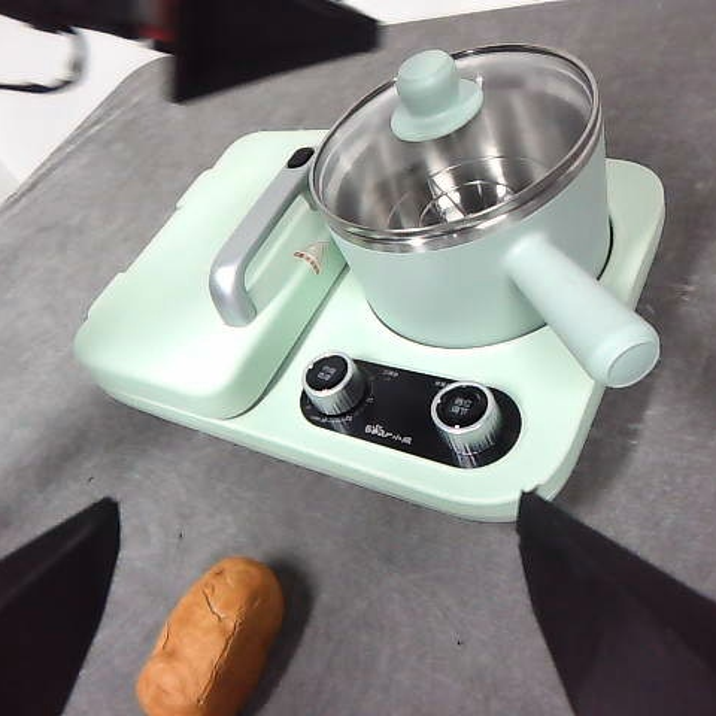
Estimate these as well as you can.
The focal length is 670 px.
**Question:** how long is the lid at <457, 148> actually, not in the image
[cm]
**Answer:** 15.5

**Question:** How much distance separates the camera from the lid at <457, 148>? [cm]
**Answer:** 36.6

